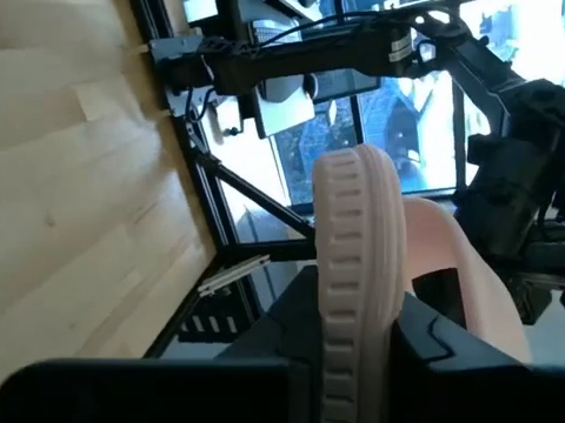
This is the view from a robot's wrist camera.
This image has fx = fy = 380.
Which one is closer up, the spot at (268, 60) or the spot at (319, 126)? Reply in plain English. The spot at (268, 60), by the look of it.
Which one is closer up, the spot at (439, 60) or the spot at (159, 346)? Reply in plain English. The spot at (439, 60), by the look of it.
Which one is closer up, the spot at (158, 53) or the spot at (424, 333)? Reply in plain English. The spot at (424, 333), by the look of it.
